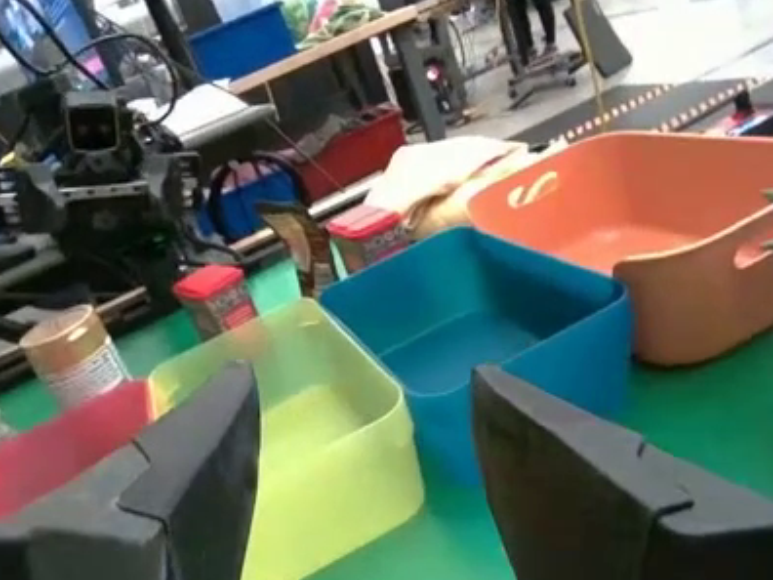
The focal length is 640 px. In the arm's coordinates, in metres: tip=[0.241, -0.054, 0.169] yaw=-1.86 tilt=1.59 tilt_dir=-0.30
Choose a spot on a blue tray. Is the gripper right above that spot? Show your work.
Blue tray: at (469, 303)
Spot straight below the gripper: below the picture
Offset right in the picture ≈ 0.061 m
Offset up in the picture ≈ 0.354 m
Picture right, in the arm's axes = (cos(yaw), sin(yaw)) = (cos(-1.86), sin(-1.86)) = (-0.285, -0.958)
Picture up, in the arm's axes = (-sin(yaw), cos(yaw)) = (0.958, -0.285)
Move = offset right × picture right + offset up × picture up = 0.061 × (-0.285, -0.958) + 0.354 × (0.958, -0.285) = (0.322, -0.159) m
Target = tip + move = (0.241, -0.054) + (0.322, -0.159) = (0.563, -0.213) m
Distance to move = √(0.322² + (-0.159)²) = 0.359 m
Lined up (within 0.02 m)? 0.359 ≥ 0.02, so no
